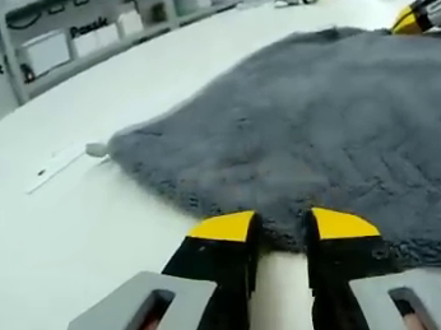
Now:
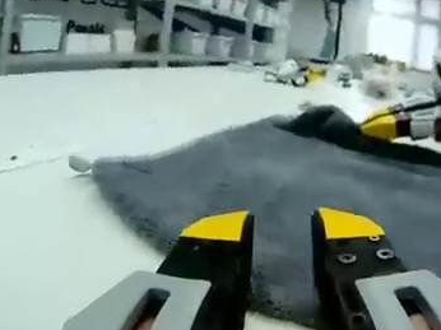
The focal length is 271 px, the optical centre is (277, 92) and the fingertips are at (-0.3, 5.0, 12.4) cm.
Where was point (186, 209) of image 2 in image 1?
[205, 158]
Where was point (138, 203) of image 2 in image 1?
[156, 168]
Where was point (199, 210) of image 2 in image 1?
[218, 154]
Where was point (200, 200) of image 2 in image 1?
[219, 144]
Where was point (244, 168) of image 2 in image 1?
[262, 97]
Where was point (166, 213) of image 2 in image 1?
[184, 170]
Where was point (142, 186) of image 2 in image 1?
[159, 150]
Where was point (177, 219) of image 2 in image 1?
[196, 173]
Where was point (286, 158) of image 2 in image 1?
[307, 74]
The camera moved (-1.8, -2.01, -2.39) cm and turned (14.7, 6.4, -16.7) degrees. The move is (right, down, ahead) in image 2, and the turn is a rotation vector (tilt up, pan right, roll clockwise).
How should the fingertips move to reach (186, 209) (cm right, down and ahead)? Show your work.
Match in image 1: (205, 158)
Lens distortion: too large to triangulate
Estimated depth ≈ 17.8 cm
Right of the camera ≈ -6.7 cm
Down from the camera ≈ 8.7 cm
Offset = (right, down, depth) - fingertips = (-6.7, 8.7, 17.8) - (-0.3, 5.0, 12.4) = (-6.4, 3.7, 5.4) cm
Would the fingertips close on that exact spot? no
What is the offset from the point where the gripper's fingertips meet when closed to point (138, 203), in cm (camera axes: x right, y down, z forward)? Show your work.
Match in image 1: (156, 168)
Lens distortion: too large to triangulate
Estimated depth ≈ 16.9 cm
Right of the camera ≈ -10.3 cm
Down from the camera ≈ 8.2 cm
Offset = (right, down, depth) - fingertips = (-10.3, 8.2, 16.9) - (-0.3, 5.0, 12.4) = (-10.0, 3.2, 4.5) cm
Would the fingertips close on that exact spot? no
